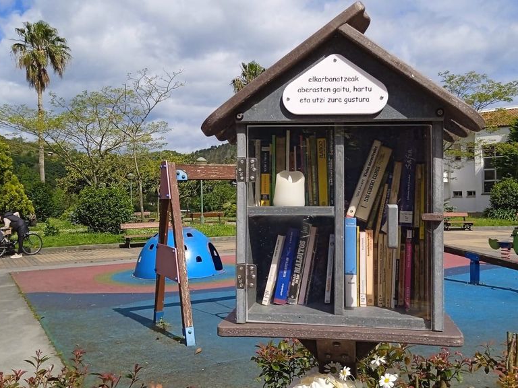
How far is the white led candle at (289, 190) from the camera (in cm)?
237.9
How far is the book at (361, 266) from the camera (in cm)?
234.8
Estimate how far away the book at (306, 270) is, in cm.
243.0
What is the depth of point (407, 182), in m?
2.350
